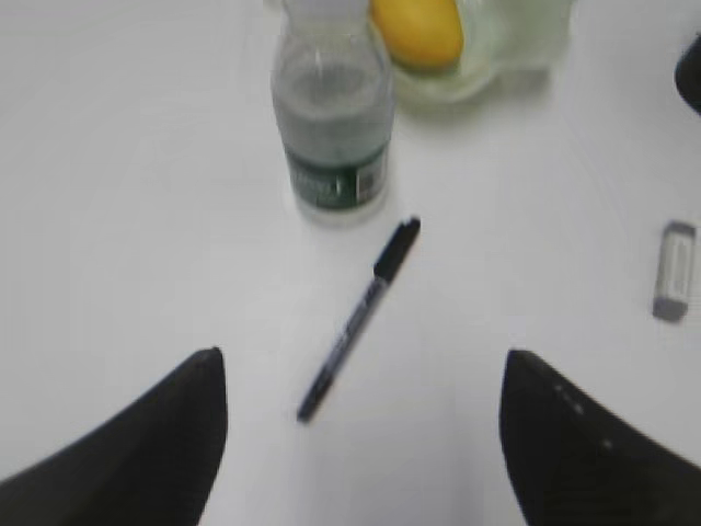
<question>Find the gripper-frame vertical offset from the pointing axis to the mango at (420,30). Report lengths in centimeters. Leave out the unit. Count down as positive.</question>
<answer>-7.9</answer>
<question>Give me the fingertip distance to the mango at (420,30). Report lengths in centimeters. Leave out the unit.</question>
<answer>28.5</answer>
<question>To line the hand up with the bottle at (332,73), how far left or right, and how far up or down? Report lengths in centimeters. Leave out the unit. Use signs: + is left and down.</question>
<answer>1.1, -6.1</answer>
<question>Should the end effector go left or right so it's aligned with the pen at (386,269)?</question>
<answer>right</answer>
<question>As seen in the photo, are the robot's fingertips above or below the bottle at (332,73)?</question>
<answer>below</answer>
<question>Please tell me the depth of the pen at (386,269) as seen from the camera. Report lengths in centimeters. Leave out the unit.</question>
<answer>31.1</answer>
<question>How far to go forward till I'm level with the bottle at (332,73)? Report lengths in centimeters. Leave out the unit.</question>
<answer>13.9</answer>
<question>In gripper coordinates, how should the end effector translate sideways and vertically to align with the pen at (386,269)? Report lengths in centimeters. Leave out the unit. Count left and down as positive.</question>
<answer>-1.7, 4.9</answer>
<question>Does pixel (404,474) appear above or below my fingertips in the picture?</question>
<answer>below</answer>
